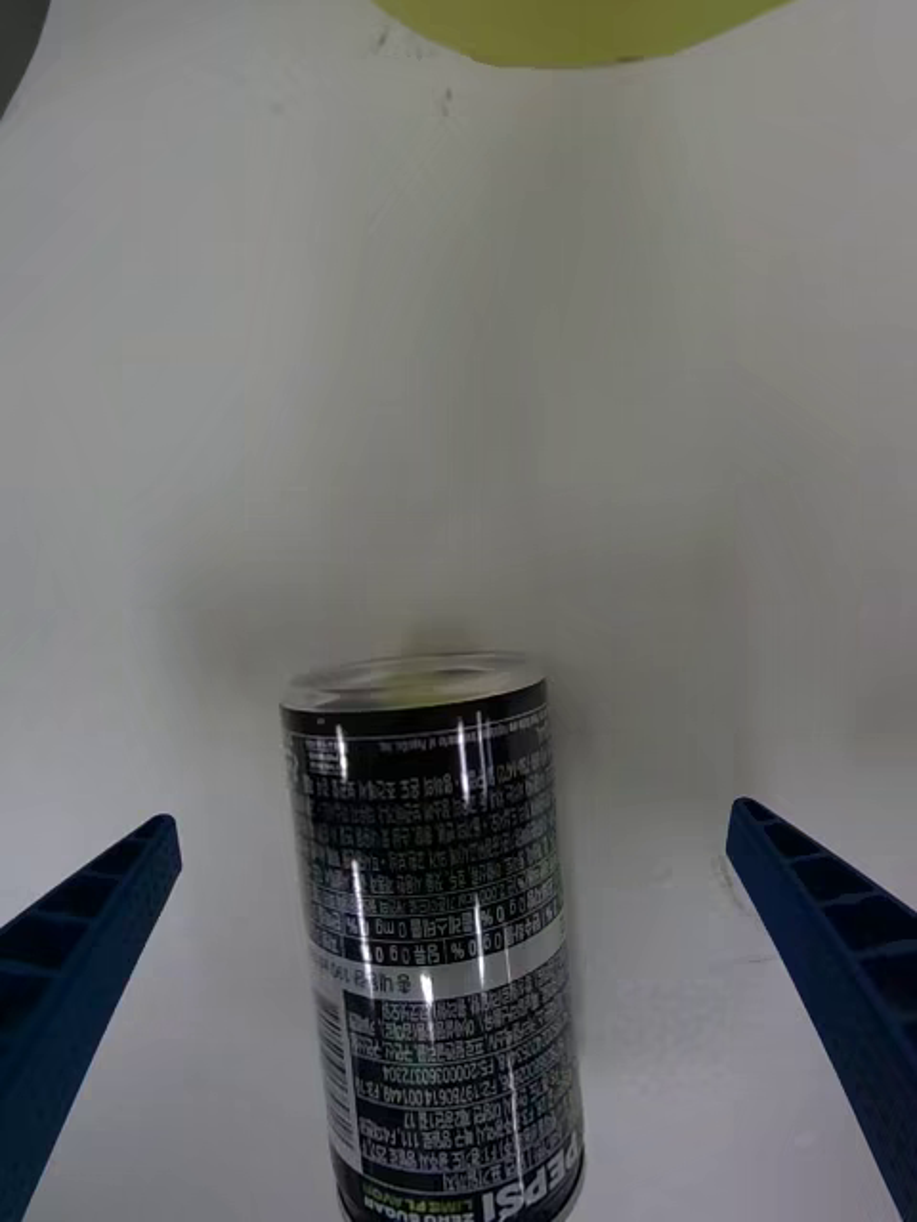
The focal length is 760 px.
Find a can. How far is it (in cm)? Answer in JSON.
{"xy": [428, 833], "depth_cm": 12.5}
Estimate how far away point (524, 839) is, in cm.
13.2
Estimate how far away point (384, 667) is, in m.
0.174
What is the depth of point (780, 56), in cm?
14.9
